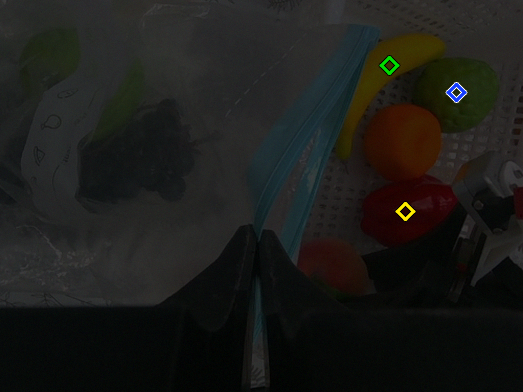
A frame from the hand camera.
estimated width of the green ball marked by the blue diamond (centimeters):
7.4
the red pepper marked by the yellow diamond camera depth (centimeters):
38.2
